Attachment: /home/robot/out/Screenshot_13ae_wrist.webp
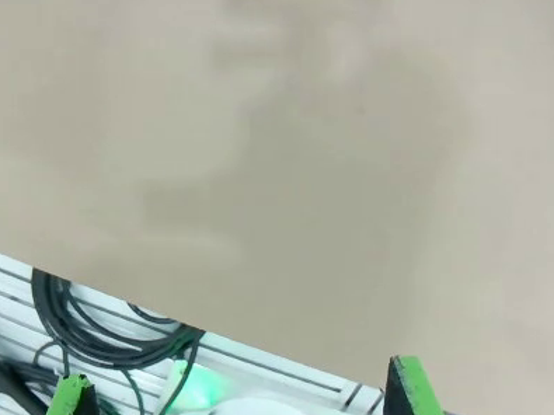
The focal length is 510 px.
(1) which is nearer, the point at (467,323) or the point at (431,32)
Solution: The point at (431,32)
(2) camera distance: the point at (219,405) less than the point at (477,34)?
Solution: Nope
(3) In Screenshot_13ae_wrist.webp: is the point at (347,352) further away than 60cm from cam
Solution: Nope
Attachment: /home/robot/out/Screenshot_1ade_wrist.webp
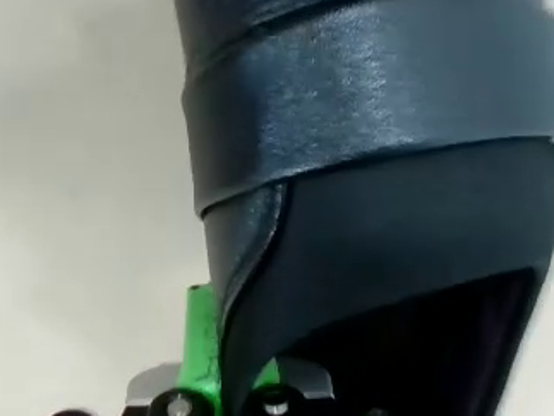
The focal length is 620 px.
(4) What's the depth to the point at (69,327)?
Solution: 32.6cm
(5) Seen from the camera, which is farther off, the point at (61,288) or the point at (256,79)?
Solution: The point at (61,288)
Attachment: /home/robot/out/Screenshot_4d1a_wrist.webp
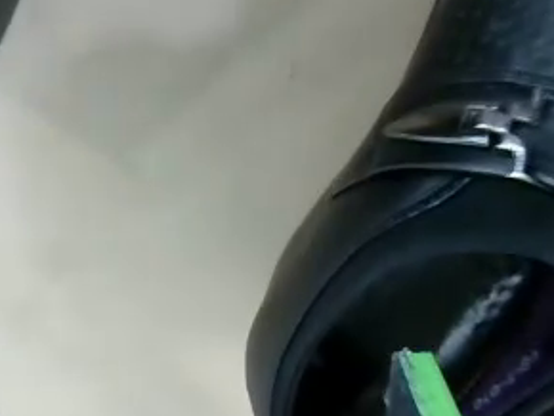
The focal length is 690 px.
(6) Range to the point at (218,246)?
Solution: 25.8cm
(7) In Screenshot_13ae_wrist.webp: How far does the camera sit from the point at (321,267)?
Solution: 30.4cm
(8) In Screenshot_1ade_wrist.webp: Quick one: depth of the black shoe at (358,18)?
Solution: 9.1cm
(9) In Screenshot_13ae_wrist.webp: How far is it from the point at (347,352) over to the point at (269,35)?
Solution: 20.4cm
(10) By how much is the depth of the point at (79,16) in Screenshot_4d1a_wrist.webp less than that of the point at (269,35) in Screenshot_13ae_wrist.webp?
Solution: 3.7cm
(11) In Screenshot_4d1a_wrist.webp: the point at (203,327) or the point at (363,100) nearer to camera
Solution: The point at (363,100)
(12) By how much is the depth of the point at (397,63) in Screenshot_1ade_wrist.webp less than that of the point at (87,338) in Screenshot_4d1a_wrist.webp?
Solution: 19.6cm
